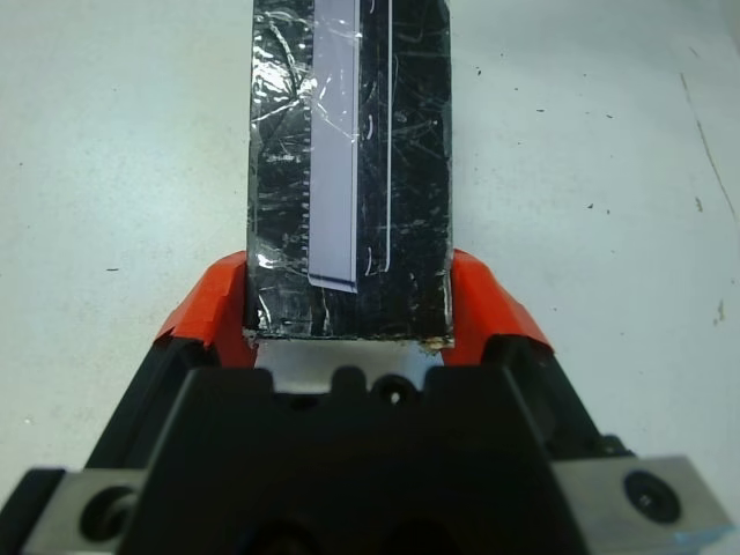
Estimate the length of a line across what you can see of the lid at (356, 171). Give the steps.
Physical size ≈ 6.0 cm
Edge pixels: (250, 170), (450, 172)
Apparent size = sqrt((450 - 250)^2 + (172 - 170)^2) = 200 px
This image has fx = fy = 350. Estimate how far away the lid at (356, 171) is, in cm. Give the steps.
Distance from the camera = focal length * physical size / apparent size = 350 * 6.0 / 200 = 10.5 cm
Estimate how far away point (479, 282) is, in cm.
9.8
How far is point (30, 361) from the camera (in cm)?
12.5
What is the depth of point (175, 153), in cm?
14.6
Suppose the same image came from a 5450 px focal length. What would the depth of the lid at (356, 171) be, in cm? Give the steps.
Distance from the camera = focal length * physical size / apparent size = 5450 * 6.0 / 200 = 163.5 cm
